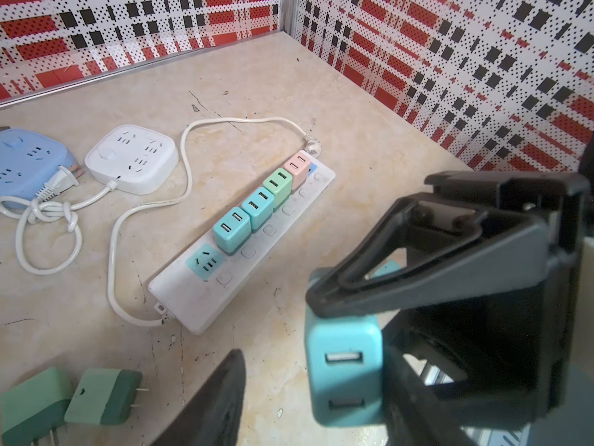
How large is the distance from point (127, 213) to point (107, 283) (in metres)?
0.082

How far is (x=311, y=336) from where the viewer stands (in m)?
0.082

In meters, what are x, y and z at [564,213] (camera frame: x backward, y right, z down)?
(-0.087, 0.100, -0.003)

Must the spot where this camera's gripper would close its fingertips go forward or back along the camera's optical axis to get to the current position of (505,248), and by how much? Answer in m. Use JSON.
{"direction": "back", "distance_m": 0.018}

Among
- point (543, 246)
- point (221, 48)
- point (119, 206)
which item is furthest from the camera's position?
point (221, 48)

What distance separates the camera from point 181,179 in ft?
1.353

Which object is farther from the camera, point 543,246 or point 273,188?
point 273,188

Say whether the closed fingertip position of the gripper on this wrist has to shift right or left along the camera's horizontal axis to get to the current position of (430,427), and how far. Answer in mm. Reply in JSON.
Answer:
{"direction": "right", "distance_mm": 26}

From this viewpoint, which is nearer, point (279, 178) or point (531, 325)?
point (531, 325)

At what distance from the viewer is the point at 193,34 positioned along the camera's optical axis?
619 millimetres

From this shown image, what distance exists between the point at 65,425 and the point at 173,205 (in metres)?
0.246

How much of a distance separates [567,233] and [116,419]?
35.0 cm

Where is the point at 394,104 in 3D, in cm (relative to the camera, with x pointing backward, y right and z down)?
(-66.0, 26.7, -29.8)

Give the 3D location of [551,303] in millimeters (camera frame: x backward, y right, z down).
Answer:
(-86, 93, 27)

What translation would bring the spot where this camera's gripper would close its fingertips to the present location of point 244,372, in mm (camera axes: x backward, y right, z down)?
(-6, -26, 5)

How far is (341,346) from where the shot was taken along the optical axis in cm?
8.1

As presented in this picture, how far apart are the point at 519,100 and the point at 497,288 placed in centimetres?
60.4

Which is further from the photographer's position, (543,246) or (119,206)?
(119,206)

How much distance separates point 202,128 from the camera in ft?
1.555

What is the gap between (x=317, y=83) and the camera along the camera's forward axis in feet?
1.994

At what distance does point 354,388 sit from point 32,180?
455mm

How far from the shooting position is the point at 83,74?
526 millimetres

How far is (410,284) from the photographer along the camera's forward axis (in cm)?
8.0

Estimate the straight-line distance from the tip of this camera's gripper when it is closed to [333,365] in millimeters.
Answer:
14

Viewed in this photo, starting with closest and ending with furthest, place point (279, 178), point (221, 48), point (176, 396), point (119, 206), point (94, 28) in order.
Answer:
point (176, 396), point (279, 178), point (119, 206), point (94, 28), point (221, 48)

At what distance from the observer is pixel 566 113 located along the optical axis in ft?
1.428

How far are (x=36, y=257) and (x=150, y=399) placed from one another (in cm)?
21.7
